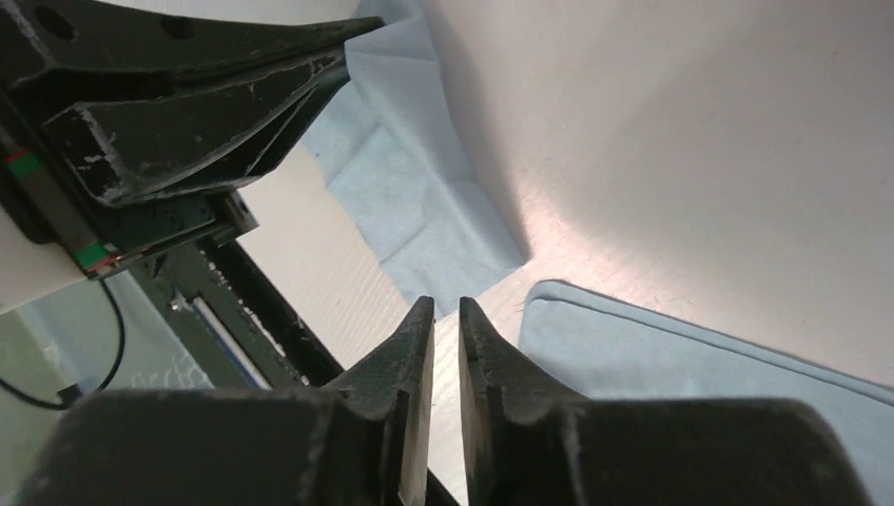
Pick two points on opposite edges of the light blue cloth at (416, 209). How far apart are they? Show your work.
Real size ~ 12.4 cm
Edge pixels: (348, 41), (456, 308)
Apparent size = sqrt((456 - 348)**2 + (308 - 41)**2) = 288 px
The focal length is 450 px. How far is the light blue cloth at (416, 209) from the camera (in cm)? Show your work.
Depth = focal length * real size / apparent size = 450 * 12.4 / 288 = 19.4 cm
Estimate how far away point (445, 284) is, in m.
0.219
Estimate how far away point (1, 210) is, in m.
0.097
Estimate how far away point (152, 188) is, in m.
0.107
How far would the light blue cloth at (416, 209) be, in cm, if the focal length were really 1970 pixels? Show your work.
Depth = focal length * real size / apparent size = 1970 * 12.4 / 288 = 84.8 cm
